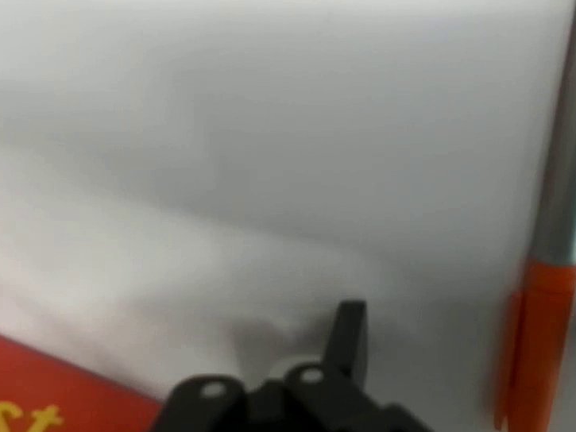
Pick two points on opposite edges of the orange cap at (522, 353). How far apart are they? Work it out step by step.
Physical size: about 1.6 cm
Endpoints: (502, 349), (560, 361)
Size in pixels = sqrt((560 - 502)^2 + (361 - 349)^2) = 59 px
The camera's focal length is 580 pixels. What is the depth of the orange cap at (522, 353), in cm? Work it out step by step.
Distance from the camera = focal length * physical size / size in pixels = 580 * 1.6 / 59 = 15.7 cm
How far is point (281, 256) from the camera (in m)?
0.153
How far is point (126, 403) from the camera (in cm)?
16.1
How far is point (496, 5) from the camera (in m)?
0.131
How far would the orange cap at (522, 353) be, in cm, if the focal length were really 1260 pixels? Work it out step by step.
Distance from the camera = focal length * physical size / size in pixels = 1260 * 1.6 / 59 = 34.2 cm
